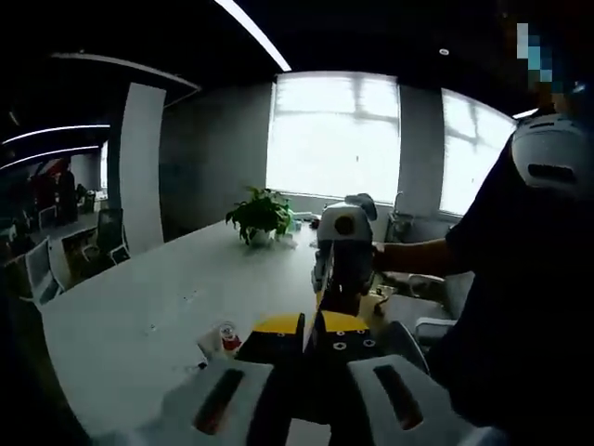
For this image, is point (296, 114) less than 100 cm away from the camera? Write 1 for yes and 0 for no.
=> 0
